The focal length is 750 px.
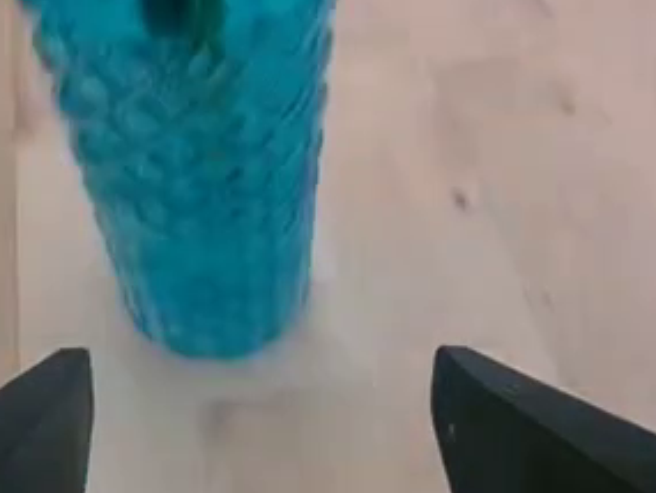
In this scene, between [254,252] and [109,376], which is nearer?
[254,252]

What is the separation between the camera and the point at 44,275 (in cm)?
20.5

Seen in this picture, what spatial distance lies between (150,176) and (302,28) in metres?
0.038

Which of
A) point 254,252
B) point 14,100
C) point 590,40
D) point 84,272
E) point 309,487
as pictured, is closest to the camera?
point 254,252

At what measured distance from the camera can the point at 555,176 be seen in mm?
236

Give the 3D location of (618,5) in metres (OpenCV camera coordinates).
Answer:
(0.097, -0.083, 0.277)

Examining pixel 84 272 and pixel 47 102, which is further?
pixel 47 102

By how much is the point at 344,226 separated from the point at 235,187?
83 millimetres

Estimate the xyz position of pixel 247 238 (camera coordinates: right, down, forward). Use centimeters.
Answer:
(-1.7, -0.2, 15.5)

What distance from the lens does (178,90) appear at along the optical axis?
11.8 cm

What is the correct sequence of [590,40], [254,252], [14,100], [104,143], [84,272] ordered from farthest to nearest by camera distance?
[590,40]
[14,100]
[84,272]
[254,252]
[104,143]

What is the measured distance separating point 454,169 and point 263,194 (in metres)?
0.103

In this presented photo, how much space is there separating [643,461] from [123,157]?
0.093m

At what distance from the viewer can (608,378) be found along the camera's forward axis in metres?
0.202

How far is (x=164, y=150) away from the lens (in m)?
0.129

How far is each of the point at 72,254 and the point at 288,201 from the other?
0.283 ft

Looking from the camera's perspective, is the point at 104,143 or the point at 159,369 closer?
the point at 104,143

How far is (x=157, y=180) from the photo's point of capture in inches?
5.33

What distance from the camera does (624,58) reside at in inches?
10.37

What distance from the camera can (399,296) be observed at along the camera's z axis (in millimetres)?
211

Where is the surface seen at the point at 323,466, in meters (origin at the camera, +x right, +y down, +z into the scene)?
(-0.002, 0.054, 0.184)

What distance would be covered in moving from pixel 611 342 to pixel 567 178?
53 mm

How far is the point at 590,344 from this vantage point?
0.207 meters
